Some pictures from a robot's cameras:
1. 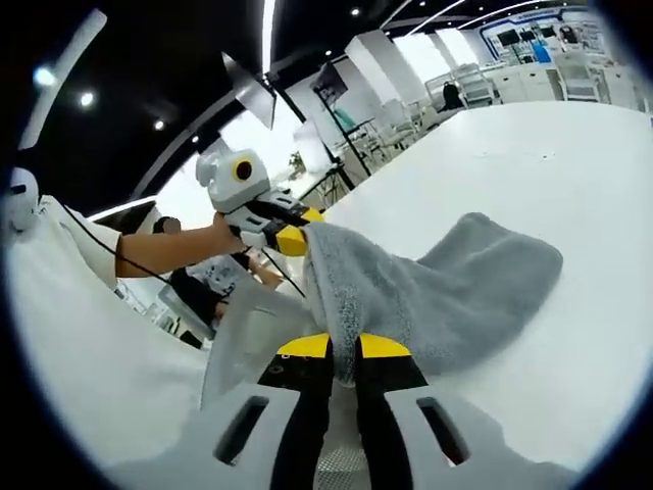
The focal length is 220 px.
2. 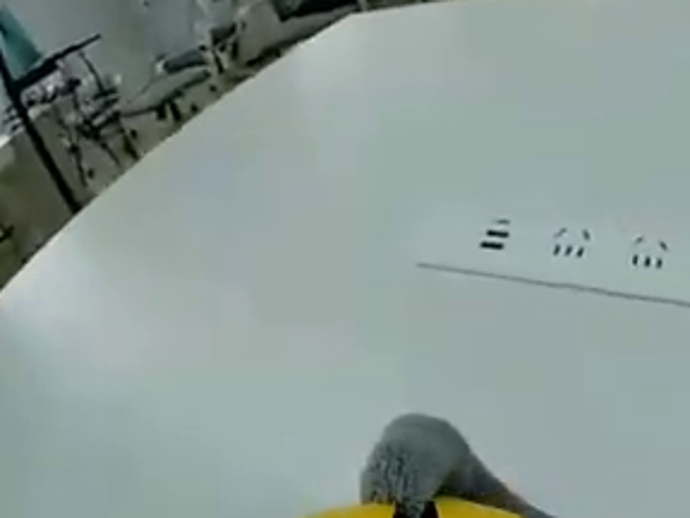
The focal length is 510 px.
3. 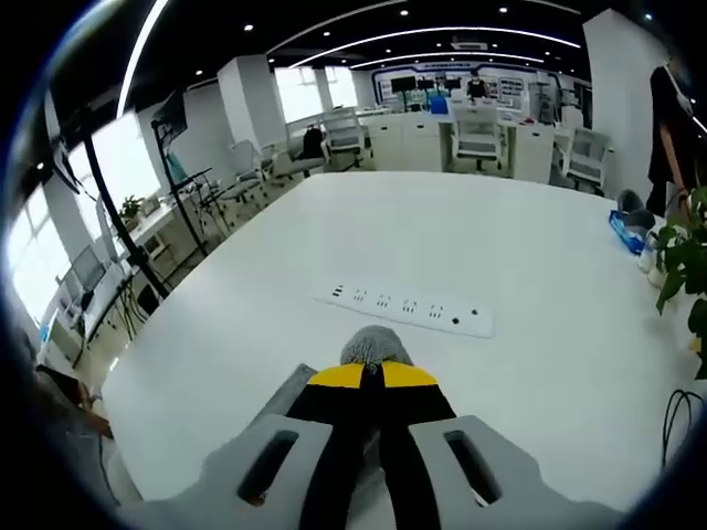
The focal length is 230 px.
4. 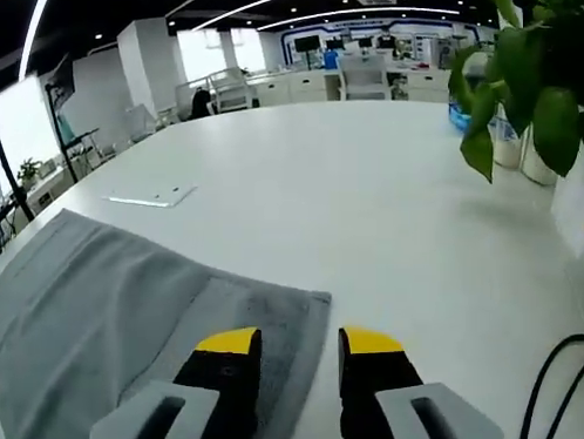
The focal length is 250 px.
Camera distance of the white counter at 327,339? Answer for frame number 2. about 26.4cm
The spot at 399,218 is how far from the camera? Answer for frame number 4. about 21.4cm
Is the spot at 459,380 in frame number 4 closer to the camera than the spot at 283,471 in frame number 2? yes
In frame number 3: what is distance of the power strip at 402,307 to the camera about 35.6cm
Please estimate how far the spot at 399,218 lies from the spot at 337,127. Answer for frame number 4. about 32.1cm
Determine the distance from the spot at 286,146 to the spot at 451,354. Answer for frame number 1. about 484.6cm
